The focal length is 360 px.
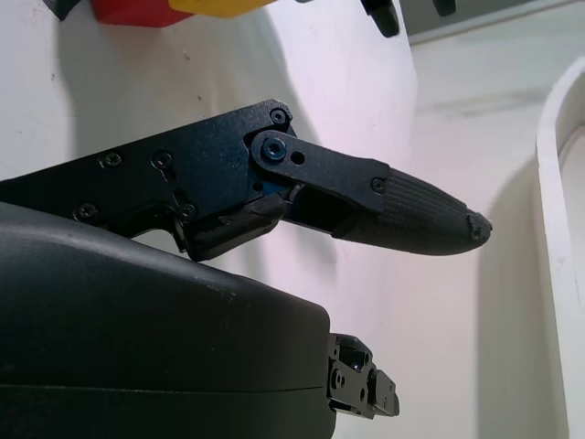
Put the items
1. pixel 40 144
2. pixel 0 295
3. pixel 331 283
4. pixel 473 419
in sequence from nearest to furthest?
pixel 0 295, pixel 40 144, pixel 331 283, pixel 473 419

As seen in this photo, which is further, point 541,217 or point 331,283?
point 541,217

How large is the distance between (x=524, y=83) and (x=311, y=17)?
95.0cm

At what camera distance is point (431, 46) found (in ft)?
4.517

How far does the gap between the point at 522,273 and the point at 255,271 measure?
68.4 cm

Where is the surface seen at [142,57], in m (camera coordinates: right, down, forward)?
(-0.092, -0.095, 0.207)

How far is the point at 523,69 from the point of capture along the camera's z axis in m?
1.097

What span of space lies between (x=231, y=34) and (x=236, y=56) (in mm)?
16

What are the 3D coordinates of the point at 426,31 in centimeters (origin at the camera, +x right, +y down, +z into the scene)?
(51.3, -76.7, 144.9)

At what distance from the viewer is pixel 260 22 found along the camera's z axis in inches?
12.39

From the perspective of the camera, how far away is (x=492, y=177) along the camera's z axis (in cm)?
93.2

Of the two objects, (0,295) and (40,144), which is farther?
(40,144)

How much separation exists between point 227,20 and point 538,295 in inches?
29.96

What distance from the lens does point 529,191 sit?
860 mm

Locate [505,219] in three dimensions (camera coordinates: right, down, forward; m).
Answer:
(0.486, -0.001, 0.847)

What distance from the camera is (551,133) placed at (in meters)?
0.714

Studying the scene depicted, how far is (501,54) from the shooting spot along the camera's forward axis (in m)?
1.178

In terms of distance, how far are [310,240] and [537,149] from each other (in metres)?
0.575

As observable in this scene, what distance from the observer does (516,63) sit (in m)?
1.122

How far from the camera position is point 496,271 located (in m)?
0.782

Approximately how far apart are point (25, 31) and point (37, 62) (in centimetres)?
1.2

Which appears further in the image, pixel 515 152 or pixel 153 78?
pixel 515 152

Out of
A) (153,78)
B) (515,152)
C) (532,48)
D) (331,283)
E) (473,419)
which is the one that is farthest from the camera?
(532,48)
